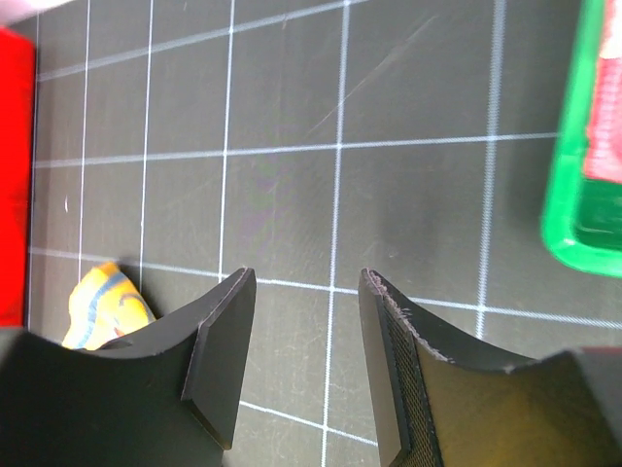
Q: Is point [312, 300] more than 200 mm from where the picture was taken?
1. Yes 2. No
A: 1.
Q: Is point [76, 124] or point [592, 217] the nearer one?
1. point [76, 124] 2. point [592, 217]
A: 2.
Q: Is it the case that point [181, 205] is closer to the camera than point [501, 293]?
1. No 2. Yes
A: 1.
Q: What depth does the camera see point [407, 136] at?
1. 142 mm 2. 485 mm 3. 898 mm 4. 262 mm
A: 4.
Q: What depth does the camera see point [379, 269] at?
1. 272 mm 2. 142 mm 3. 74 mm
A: 1.
